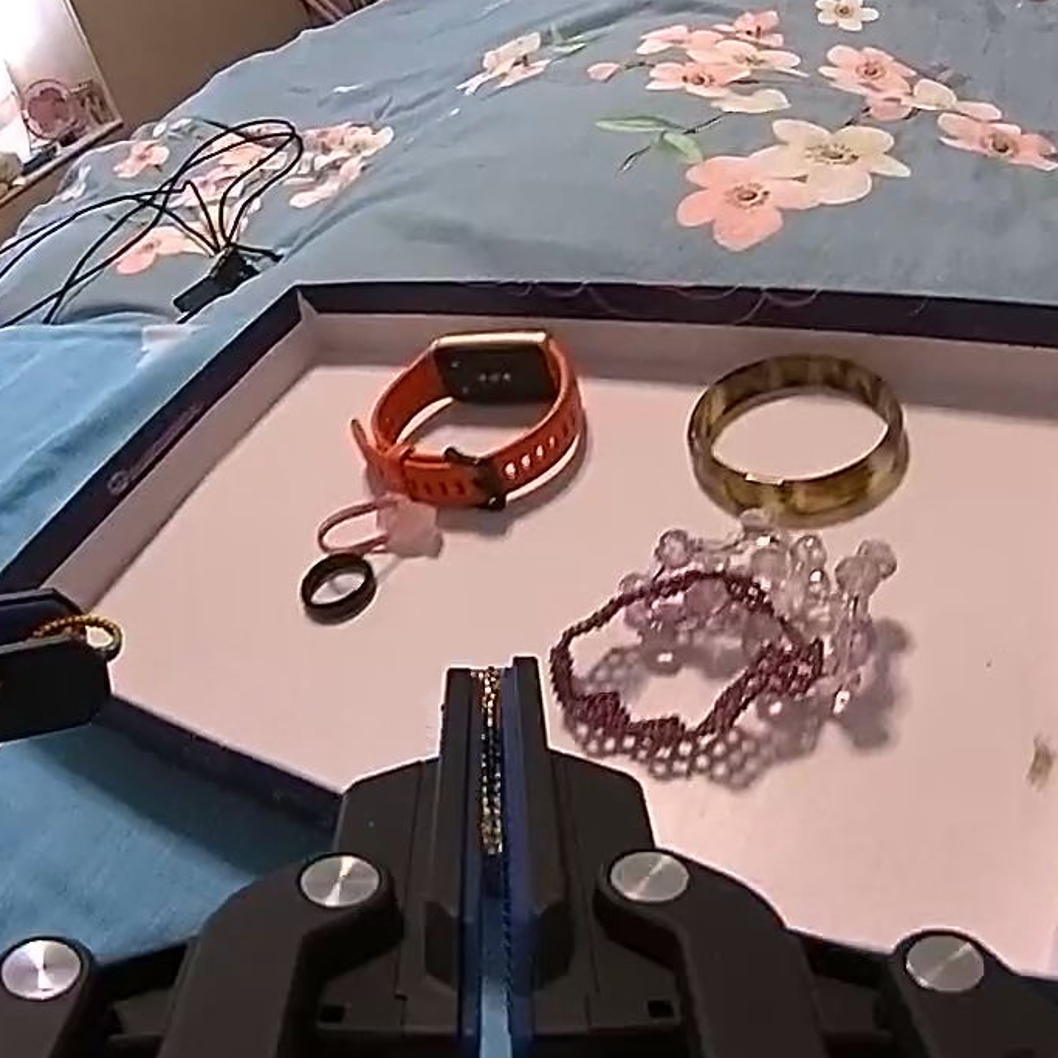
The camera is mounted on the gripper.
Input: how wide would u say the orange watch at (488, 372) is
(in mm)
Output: Roughly 70 millimeters.
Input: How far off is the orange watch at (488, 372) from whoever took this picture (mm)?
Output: Roughly 309 millimeters.
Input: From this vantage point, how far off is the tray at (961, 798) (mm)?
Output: Roughly 166 millimeters.
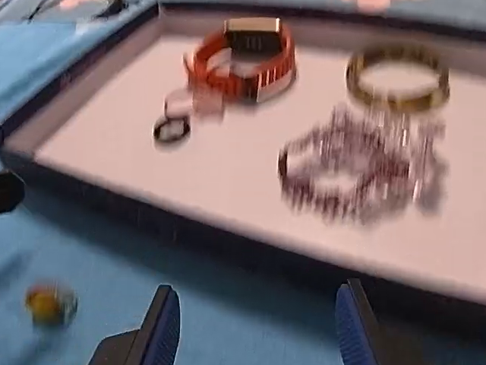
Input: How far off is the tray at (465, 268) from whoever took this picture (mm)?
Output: Roughly 174 millimeters.
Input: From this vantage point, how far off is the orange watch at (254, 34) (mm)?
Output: Roughly 302 millimeters.
